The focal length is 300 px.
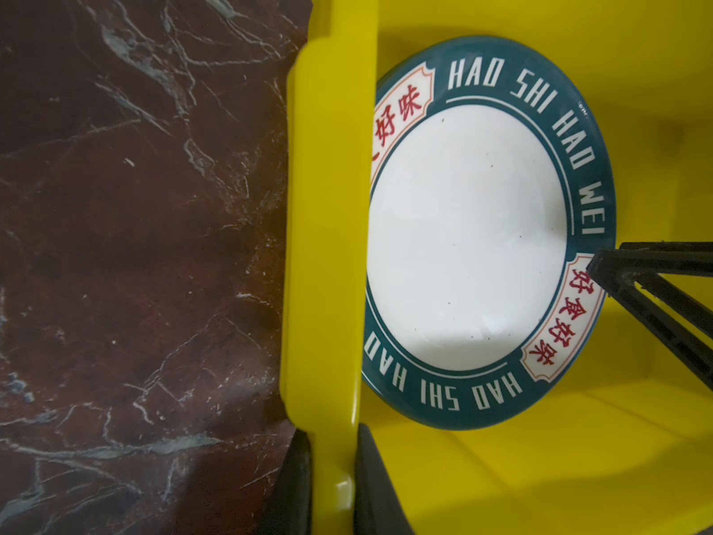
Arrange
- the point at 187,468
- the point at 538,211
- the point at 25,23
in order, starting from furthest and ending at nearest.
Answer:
the point at 538,211, the point at 187,468, the point at 25,23

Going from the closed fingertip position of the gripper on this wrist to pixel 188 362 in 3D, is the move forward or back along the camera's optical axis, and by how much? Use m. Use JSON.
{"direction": "forward", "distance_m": 0.057}

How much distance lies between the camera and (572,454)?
182 mm

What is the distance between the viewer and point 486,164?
18.5 cm

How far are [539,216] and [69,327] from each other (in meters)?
0.269

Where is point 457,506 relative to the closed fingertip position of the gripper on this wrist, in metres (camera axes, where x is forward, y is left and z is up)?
(0.046, -0.053, -0.050)

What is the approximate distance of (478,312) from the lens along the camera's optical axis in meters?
0.195

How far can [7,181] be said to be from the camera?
116 millimetres

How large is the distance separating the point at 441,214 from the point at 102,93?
17.7cm

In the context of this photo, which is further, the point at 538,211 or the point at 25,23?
the point at 538,211

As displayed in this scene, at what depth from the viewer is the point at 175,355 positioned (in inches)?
5.84

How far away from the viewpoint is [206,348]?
0.505 feet

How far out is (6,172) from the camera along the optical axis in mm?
116

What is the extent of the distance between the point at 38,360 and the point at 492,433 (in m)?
0.245

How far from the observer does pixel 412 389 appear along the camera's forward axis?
0.552 ft

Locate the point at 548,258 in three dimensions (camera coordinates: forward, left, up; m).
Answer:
(0.211, -0.126, 0.006)

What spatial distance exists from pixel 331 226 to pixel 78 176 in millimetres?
135

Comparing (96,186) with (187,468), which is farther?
(187,468)

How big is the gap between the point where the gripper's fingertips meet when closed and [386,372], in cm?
7.1

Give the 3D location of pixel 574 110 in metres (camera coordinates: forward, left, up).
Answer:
(0.187, -0.127, 0.086)

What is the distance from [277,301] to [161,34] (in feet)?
0.438

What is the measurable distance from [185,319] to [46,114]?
0.339ft

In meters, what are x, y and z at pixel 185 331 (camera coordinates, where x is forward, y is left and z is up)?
(0.149, 0.089, -0.031)

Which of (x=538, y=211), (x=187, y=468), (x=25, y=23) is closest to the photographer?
(x=25, y=23)

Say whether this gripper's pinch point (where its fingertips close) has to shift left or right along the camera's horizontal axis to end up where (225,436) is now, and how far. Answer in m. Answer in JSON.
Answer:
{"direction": "left", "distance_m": 0.065}

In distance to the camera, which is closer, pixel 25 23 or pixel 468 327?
pixel 25 23

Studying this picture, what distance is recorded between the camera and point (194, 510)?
15.9 cm
